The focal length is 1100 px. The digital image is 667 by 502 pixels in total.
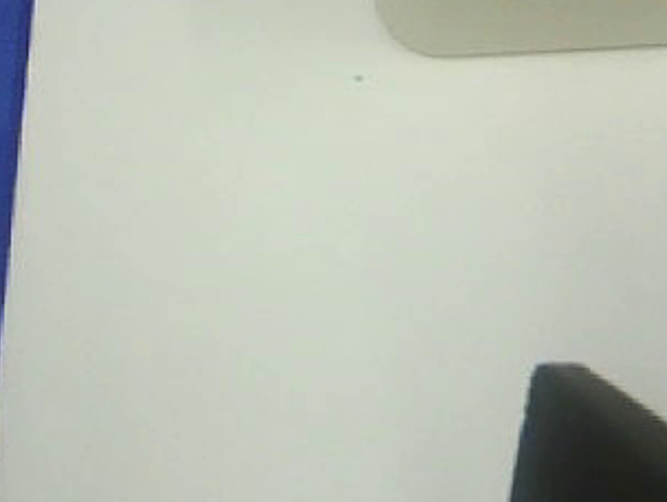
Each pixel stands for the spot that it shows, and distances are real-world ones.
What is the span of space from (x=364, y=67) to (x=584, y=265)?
12.8cm

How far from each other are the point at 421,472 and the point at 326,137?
14.7 cm

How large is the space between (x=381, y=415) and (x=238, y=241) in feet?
0.298

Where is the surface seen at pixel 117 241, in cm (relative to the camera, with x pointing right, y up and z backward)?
(-8.9, 0.4, -45.2)

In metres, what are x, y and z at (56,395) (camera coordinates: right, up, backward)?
(-0.107, -0.056, -0.421)

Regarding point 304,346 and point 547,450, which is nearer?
point 547,450

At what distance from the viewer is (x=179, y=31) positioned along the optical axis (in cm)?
50.3

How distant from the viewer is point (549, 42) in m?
0.487

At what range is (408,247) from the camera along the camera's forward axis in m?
0.454

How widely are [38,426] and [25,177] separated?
0.369ft

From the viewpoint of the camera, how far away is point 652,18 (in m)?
0.477

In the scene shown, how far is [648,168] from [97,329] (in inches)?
9.20

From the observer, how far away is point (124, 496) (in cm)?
40.5

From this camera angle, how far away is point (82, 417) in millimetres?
417

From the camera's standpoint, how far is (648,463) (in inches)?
3.97

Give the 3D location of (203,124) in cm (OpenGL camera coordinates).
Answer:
(-5.7, 5.6, -47.9)

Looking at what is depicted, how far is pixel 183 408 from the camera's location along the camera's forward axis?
16.55 inches

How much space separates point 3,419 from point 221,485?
88mm

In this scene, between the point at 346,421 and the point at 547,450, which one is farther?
the point at 346,421

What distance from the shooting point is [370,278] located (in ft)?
1.467
